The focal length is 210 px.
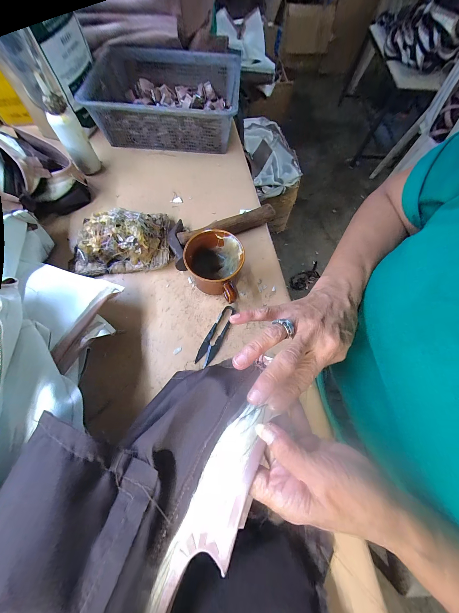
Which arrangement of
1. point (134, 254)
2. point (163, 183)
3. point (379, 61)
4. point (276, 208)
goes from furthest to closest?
point (379, 61), point (276, 208), point (163, 183), point (134, 254)

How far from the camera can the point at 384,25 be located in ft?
4.550

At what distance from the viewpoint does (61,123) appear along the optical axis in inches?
14.51

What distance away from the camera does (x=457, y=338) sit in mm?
153

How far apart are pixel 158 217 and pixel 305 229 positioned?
1.236 m

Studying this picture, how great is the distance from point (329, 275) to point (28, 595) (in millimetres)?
341

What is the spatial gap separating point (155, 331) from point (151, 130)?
424mm

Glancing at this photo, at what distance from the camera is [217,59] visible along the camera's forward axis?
0.479 metres

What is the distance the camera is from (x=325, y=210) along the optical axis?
58.41 inches

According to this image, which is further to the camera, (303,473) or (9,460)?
(9,460)

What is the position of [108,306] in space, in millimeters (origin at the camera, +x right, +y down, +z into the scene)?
(-190, 0, 336)

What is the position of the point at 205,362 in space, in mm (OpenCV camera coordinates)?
(-35, 82, 313)

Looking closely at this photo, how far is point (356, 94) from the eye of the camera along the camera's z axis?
1.945 meters

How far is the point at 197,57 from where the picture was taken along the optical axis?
18.83 inches

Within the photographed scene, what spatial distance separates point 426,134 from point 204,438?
1.826m

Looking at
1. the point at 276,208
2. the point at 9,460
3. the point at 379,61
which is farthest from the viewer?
the point at 379,61

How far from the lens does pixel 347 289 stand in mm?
224

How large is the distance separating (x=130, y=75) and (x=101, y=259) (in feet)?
1.713

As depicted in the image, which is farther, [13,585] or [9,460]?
[9,460]

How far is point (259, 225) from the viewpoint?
0.400 meters

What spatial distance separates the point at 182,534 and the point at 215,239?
0.336 meters

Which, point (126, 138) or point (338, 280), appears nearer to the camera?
point (338, 280)

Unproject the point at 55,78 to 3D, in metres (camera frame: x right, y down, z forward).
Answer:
(-0.326, -0.426, 0.399)
